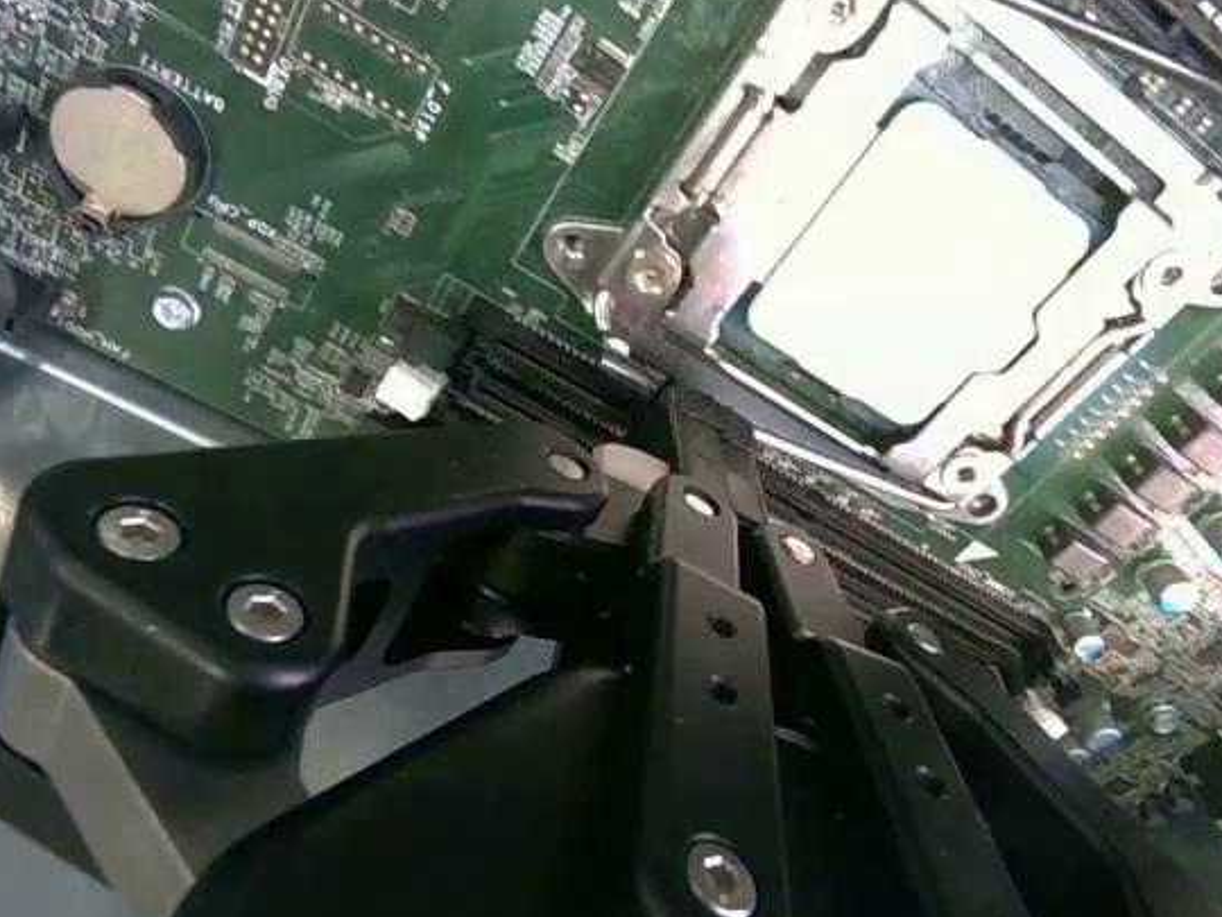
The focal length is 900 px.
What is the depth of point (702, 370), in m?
0.160
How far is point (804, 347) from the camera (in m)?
0.150
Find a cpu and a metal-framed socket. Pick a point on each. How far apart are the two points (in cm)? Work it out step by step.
Cpu: pixel (924, 256), depth ≈ 14.1 cm
Metal-framed socket: pixel (675, 223), depth ≈ 14.2 cm
Difference in the image plane ≈ 4.0 cm
Depth difference = 14.2 - 14.1 = 0.1 cm
Distance = √(difference in the image plane² + depth difference²) = √(4.0² + 0.1²) = 4.0 cm
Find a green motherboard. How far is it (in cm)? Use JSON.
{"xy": [428, 155], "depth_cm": 14.1}
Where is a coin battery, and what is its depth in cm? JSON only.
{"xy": [123, 148], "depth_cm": 13.5}
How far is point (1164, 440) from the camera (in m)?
0.169
